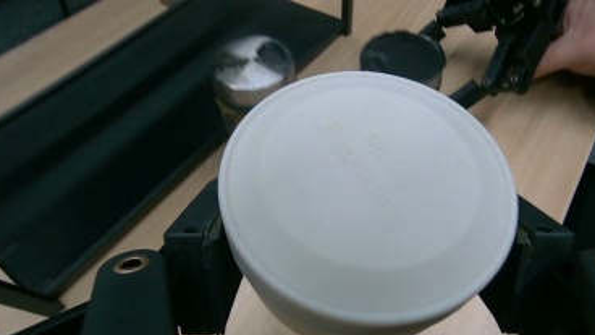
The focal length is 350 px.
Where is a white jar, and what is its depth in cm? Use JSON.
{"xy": [369, 201], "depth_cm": 7.5}
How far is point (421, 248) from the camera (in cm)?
7.0
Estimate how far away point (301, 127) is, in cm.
8.4
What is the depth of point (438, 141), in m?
0.08
